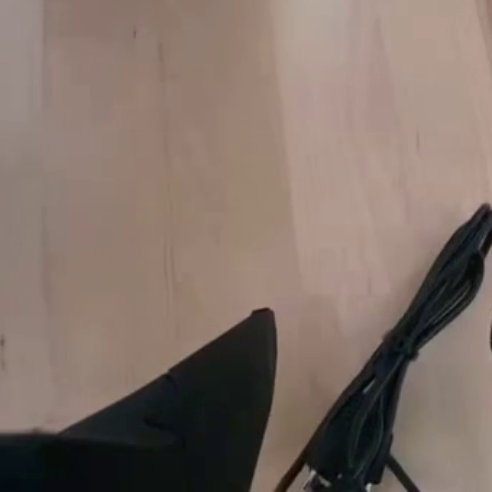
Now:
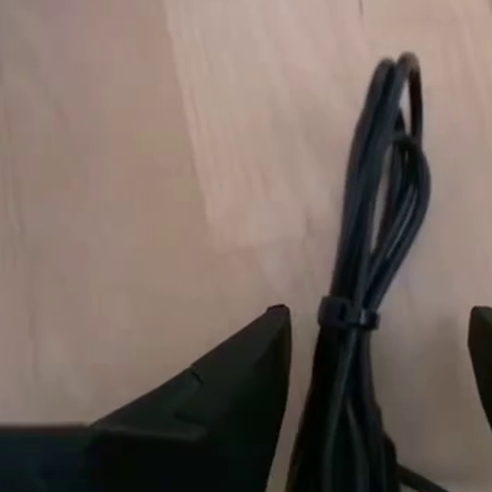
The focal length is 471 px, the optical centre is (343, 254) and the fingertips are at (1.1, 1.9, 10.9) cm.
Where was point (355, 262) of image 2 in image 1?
[418, 315]
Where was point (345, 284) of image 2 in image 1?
[407, 326]
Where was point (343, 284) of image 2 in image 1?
[406, 326]
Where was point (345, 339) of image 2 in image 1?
[394, 358]
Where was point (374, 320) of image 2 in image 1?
[414, 355]
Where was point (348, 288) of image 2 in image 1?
[408, 329]
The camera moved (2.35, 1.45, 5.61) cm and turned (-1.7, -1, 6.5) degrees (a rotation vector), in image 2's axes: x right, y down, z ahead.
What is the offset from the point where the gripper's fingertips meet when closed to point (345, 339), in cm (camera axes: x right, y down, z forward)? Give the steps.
Match in image 1: (394, 358)
Lens distortion: small
Without the rotation = (394, 358) rotated by (1.7, 1, -6.5) degrees = (413, 337)
Parallax in x = 413 - 345 = 68 px
Pixels from centre = 413 - 343 = 70 px
Depth = (focal length · move right - pixels from centre · move ahead) / parallax = (471 · 2.35 - 70 · 5.61) / 68 = (1106.85 - 392.7) / 68 = 714.15 / 68 = 10.5 cm
Right of the camera = (x - centre x) · depth / focal length = (345 - 343) · 10.5 / 471 = 0.0 cm
Down from the camera = (y - centre y) · depth / focal length = (339 - 254) · 10.5 / 471 = 1.9 cm
From the fingertips = (right, down, depth) - fingertips = (0.0, 1.9, 10.5) - (1.1, 1.9, 10.9) = (-1.1, 0.0, -0.4) cm
Would closing now pinch that exact spot? yes
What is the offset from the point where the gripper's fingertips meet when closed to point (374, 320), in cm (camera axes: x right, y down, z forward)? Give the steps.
Match in image 1: (414, 355)
Lens distortion: small
Without the rotation = (414, 355) rotated by (1.7, 1, -6.5) degrees = (432, 332)
Parallax in x = 432 - 374 = 58 px
Pixels from centre = 432 - 343 = 89 px
Depth = (focal length · move right - pixels from centre · move ahead) / parallax = (471 · 2.35 - 89 · 5.61) / 58 = (1106.85 - 499.29) / 58 = 607.56 / 58 = 10.5 cm
Right of the camera = (x - centre x) · depth / focal length = (374 - 343) · 10.5 / 471 = 0.7 cm
Down from the camera = (y - centre y) · depth / focal length = (320 - 254) · 10.5 / 471 = 1.5 cm
From the fingertips = (right, down, depth) - fingertips = (0.7, 1.5, 10.5) - (1.1, 1.9, 10.9) = (-0.4, -0.4, -0.4) cm
Would closing now pinch that exact spot? yes
